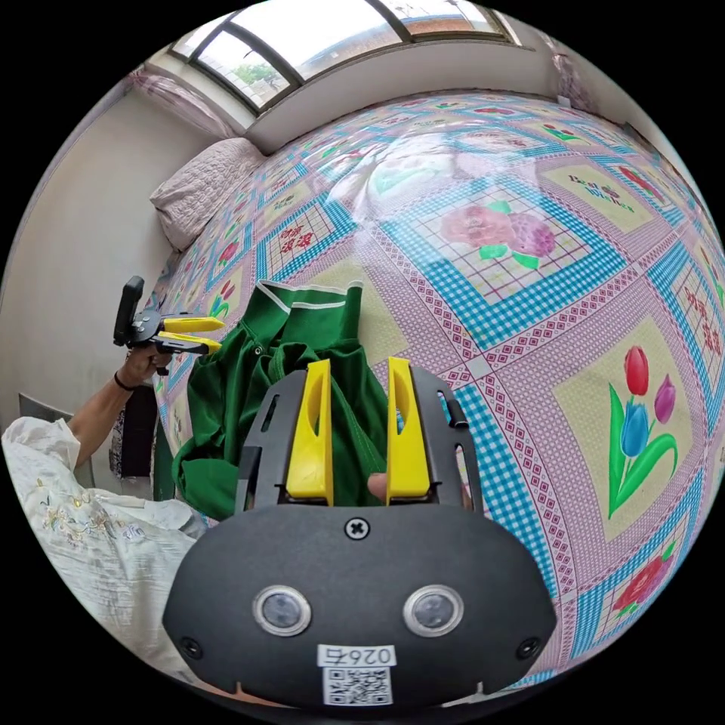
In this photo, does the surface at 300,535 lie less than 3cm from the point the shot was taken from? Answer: No
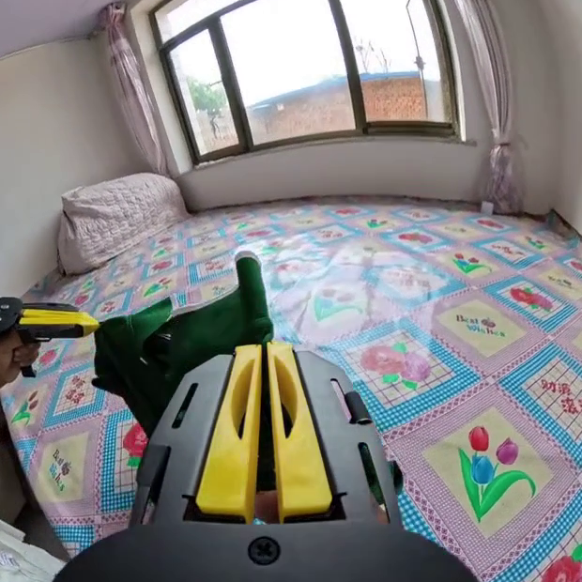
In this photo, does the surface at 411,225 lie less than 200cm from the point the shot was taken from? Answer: Yes
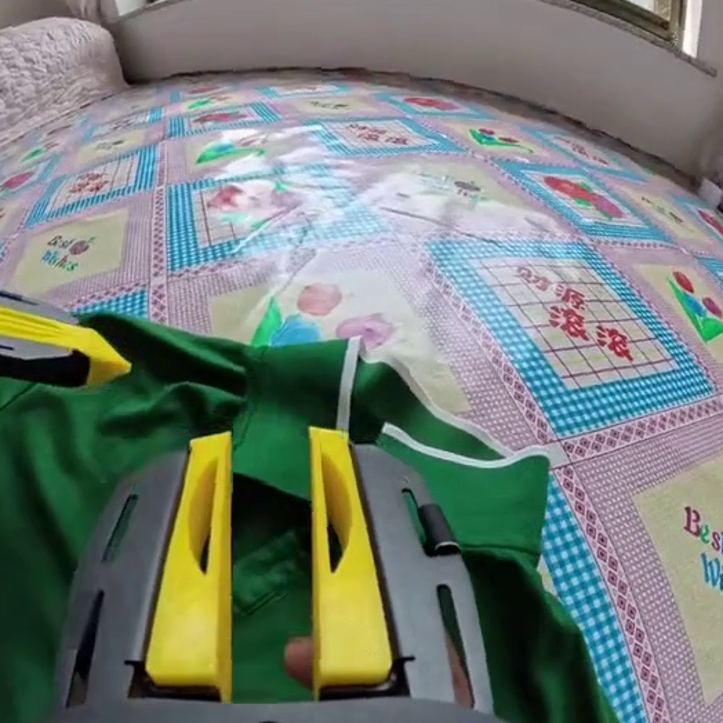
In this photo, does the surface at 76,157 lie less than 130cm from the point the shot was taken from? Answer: Yes
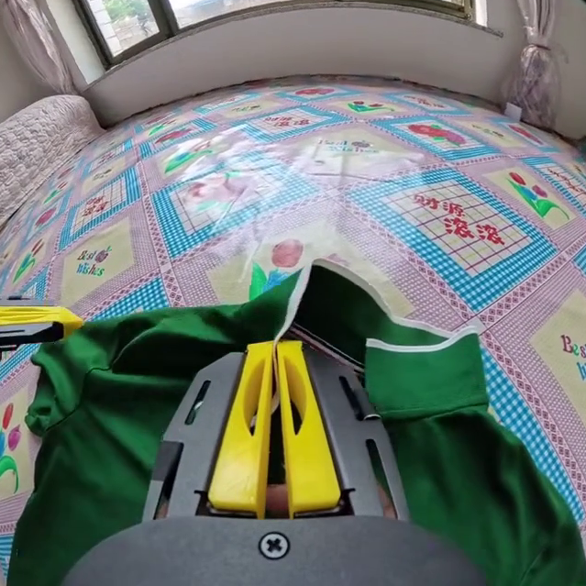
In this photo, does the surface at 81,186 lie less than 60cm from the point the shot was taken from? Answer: No
